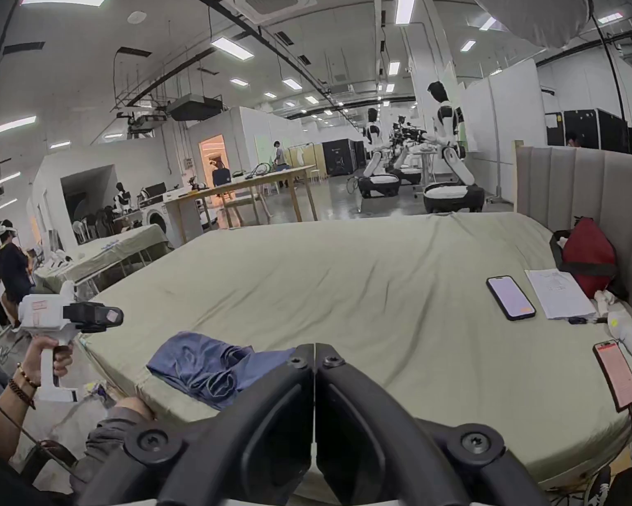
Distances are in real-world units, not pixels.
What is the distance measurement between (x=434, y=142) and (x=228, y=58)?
7.67 metres

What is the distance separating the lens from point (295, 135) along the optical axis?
26.162 feet

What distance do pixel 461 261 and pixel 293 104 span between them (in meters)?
9.00

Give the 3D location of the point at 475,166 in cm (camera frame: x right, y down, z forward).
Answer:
(263.9, -141.2, 309.8)

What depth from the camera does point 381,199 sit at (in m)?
3.80

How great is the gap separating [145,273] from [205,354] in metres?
0.90

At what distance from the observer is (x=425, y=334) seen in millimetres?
408

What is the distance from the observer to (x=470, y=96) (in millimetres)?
2612

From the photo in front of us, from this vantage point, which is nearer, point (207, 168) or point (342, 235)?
point (342, 235)

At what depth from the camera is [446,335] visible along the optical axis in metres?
0.39

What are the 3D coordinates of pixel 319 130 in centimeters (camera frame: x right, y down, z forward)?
(14.8, -455.0, 789.5)

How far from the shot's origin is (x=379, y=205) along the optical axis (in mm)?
3414

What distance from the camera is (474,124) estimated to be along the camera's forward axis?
9.143 feet

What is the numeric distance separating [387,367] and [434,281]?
304 mm

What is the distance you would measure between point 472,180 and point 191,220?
3.54 m

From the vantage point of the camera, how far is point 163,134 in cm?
627.3

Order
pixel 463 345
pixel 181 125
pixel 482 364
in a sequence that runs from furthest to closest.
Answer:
pixel 181 125, pixel 463 345, pixel 482 364

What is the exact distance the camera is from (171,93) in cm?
564.4

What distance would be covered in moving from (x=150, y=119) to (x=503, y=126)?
28.761ft

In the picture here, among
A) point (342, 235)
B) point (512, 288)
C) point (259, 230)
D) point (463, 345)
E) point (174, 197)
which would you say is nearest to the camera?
point (463, 345)

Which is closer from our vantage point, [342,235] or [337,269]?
[337,269]

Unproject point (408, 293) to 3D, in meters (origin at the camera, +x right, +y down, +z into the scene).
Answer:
(0.228, 0.101, 0.542)

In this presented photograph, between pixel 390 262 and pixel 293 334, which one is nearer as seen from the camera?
pixel 293 334
